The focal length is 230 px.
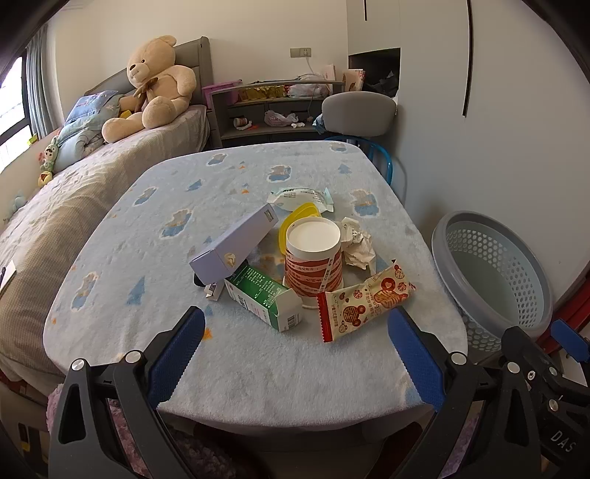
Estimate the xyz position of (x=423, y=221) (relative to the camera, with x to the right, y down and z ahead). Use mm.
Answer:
(517, -124, 819)

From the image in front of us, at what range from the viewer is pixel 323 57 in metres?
1.359

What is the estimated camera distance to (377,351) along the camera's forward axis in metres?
0.206

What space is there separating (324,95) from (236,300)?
1.659 metres

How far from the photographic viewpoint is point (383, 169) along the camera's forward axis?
116.7 cm

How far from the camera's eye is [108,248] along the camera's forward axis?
0.340m

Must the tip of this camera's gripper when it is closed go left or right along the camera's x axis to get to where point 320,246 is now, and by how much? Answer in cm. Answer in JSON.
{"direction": "right", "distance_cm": 2.2}

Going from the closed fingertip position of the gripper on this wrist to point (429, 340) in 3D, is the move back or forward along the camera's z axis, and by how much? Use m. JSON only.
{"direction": "back", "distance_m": 0.054}

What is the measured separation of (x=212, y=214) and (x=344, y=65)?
190.1 cm

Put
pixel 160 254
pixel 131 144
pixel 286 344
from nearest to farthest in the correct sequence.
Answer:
pixel 286 344
pixel 160 254
pixel 131 144

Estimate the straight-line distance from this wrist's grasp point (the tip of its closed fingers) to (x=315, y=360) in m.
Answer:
0.105

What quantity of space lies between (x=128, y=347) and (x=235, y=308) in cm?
15.5

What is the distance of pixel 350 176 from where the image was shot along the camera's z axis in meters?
0.466

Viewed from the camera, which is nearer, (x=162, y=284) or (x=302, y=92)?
(x=162, y=284)

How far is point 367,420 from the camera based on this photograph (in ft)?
0.533

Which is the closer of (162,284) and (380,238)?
(162,284)

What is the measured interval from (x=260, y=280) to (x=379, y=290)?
129mm

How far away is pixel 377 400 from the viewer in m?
0.169

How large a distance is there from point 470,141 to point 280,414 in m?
0.756

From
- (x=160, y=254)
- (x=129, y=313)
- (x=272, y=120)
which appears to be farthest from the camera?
(x=272, y=120)

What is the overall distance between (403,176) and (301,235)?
3.097 ft

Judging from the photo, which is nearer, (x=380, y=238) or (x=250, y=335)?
(x=250, y=335)

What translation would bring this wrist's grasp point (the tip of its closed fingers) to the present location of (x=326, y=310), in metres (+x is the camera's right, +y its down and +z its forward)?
(0.027, 0.018, 0.069)

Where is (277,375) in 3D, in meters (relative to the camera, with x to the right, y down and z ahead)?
(-0.018, 0.119, 0.195)

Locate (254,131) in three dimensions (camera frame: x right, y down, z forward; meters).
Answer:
(-0.261, -0.750, 1.258)

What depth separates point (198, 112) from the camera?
1.245 meters

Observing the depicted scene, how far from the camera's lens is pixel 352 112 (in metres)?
0.846
